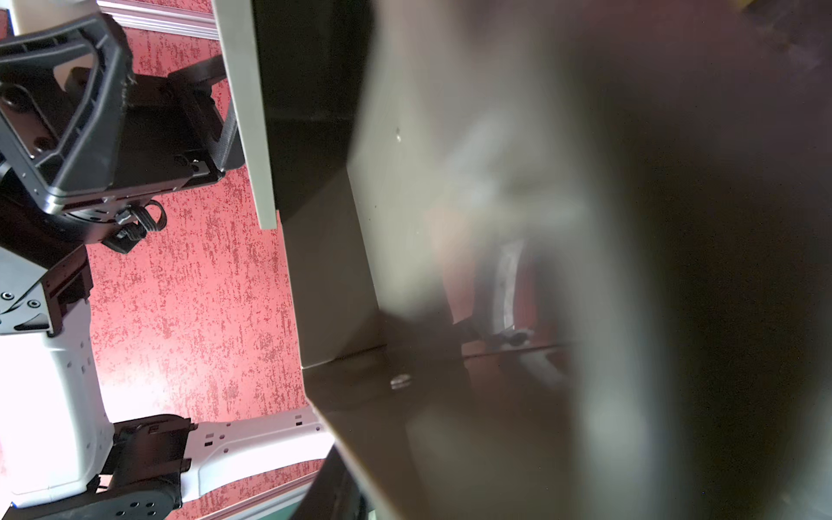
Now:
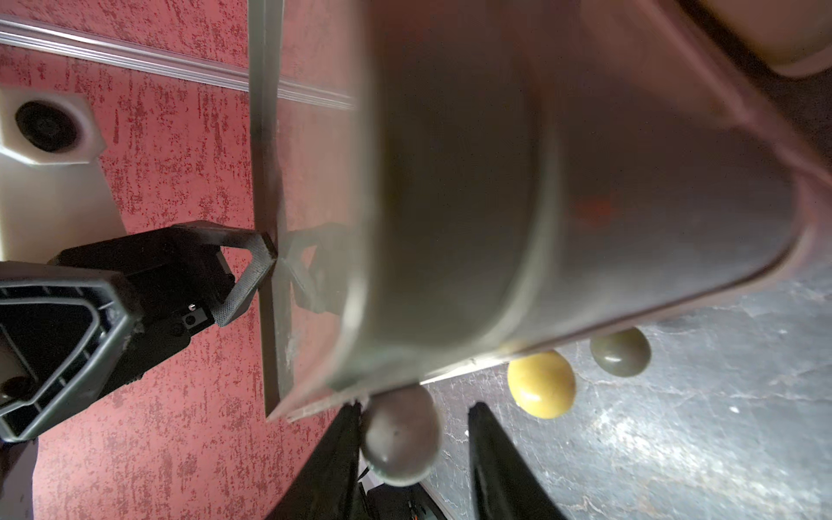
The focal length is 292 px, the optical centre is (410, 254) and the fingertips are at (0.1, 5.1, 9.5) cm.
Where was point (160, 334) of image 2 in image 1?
[165, 158]
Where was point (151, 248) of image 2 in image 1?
[151, 91]
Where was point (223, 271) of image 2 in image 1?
[218, 120]
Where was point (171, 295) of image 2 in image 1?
[173, 138]
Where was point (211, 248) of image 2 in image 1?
[205, 98]
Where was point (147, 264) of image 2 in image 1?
[143, 102]
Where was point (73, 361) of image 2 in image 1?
[83, 110]
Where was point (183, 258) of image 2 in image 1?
[180, 104]
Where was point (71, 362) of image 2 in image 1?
[81, 111]
